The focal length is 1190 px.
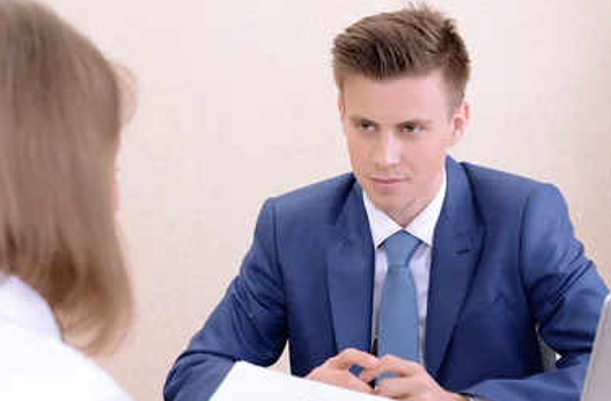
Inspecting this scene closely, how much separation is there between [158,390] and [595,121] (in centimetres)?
152

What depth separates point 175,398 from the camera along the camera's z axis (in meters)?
1.96

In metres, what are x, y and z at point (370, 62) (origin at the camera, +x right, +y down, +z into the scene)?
(0.12, -0.25, 2.20)

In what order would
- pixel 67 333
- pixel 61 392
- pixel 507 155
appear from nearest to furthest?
pixel 61 392 → pixel 67 333 → pixel 507 155

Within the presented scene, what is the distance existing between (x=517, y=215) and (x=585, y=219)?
1.36 meters

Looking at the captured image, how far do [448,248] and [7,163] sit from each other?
1.31 m

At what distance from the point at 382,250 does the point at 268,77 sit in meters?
1.35

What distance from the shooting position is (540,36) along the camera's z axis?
3.42m

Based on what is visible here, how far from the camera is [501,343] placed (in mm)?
2134

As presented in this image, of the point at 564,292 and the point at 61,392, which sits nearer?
the point at 61,392

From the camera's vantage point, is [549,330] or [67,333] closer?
[67,333]

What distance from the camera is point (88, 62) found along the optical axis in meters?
1.01

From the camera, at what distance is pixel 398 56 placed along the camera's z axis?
86.5 inches

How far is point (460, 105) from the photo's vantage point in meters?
2.34

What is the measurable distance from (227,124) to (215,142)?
62 millimetres

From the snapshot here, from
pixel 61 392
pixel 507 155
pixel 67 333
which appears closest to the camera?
pixel 61 392

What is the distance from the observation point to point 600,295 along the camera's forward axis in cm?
209

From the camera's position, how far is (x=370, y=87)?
2.19 m

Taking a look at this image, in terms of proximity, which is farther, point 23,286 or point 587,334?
point 587,334

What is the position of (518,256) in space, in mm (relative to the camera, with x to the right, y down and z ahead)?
(387, 102, 2145)

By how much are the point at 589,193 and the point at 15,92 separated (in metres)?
2.71

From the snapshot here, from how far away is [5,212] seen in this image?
95 cm

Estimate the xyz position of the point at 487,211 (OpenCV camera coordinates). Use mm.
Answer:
(340, 20, 2203)
